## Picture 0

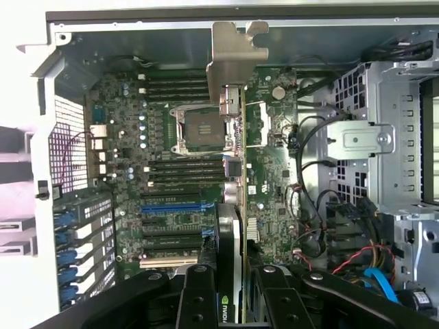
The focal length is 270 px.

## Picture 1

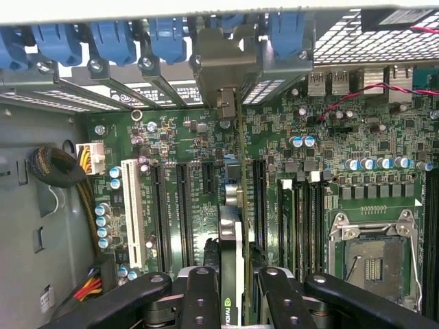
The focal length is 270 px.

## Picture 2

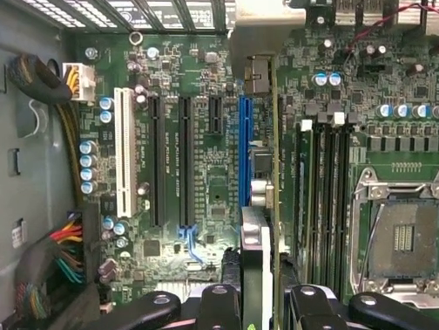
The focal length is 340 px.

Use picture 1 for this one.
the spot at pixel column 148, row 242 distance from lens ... 0.22m
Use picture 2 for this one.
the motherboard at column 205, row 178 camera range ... 0.24m
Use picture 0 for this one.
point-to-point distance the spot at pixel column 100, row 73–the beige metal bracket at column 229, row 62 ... 0.29m
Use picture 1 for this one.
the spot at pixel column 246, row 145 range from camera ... 0.22m
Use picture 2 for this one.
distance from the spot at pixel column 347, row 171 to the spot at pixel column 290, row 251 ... 0.07m
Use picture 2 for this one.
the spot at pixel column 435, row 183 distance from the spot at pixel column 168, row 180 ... 0.19m
